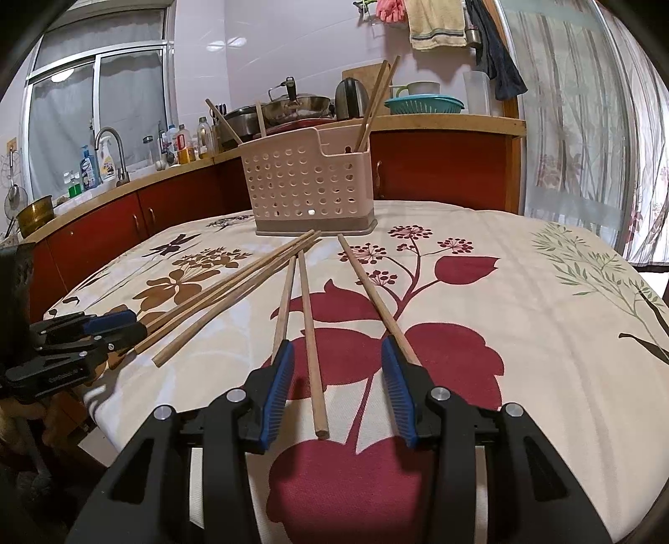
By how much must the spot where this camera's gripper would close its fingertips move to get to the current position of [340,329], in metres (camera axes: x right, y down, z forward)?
(0.001, -0.005, 0.040)

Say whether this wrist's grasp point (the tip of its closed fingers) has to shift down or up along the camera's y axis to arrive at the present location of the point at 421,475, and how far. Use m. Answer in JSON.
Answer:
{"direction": "down", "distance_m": 0.044}

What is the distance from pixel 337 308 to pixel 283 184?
0.213 metres

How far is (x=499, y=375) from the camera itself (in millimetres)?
115

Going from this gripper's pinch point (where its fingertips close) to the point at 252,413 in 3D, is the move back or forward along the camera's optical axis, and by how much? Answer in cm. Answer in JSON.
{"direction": "back", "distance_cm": 5.8}

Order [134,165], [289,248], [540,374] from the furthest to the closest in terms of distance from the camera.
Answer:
1. [134,165]
2. [289,248]
3. [540,374]

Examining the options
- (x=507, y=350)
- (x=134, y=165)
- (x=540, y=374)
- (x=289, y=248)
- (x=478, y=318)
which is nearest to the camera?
(x=540, y=374)

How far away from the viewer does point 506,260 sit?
0.740 ft

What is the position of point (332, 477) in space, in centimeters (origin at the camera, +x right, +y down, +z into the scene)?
(-0.2, 8.2, 8.5)

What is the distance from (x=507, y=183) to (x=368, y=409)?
0.594m

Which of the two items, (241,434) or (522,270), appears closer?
(241,434)

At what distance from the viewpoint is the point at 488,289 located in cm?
18.6

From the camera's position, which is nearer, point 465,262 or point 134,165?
point 465,262

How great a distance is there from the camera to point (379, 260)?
0.256m

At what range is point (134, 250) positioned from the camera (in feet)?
1.567

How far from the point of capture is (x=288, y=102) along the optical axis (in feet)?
2.659

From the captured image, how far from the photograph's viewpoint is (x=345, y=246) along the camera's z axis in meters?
0.291

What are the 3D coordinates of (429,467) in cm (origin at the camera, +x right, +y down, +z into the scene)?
(3.9, 7.9, 8.3)

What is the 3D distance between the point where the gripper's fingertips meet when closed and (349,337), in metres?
0.034

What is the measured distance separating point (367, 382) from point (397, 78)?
126.6cm

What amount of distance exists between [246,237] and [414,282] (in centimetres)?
28.2

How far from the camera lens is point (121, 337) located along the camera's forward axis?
5.76 inches

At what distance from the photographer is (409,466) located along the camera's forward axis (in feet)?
0.279

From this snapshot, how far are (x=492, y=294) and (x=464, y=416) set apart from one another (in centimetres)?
14.9

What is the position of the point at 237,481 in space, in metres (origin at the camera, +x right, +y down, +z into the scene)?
(-0.024, 0.047, 0.044)

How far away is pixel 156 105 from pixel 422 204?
184.1cm

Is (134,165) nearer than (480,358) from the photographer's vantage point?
No
